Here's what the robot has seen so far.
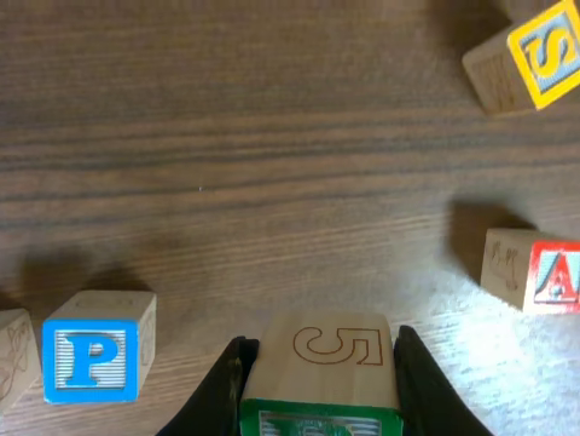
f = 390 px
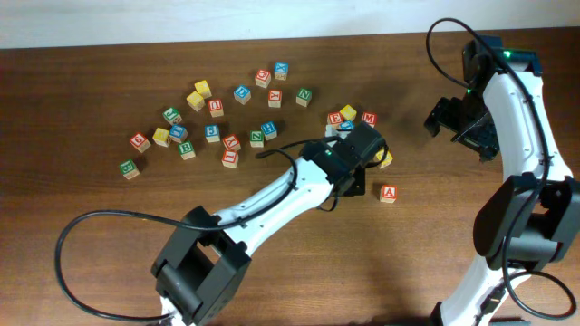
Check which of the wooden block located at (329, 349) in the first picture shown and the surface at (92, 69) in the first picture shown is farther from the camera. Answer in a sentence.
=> Of the pair the wooden block located at (329, 349) in the first picture shown and the surface at (92, 69) in the first picture shown, the one farther out is the surface at (92, 69) in the first picture shown.
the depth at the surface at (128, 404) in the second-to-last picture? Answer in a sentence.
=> The surface at (128, 404) in the second-to-last picture is at a depth of 6.8 in.
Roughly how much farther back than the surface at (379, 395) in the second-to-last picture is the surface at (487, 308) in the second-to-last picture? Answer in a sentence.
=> Seen from the camera, the surface at (487, 308) in the second-to-last picture lies further off than the surface at (379, 395) in the second-to-last picture by about 4.5 in.
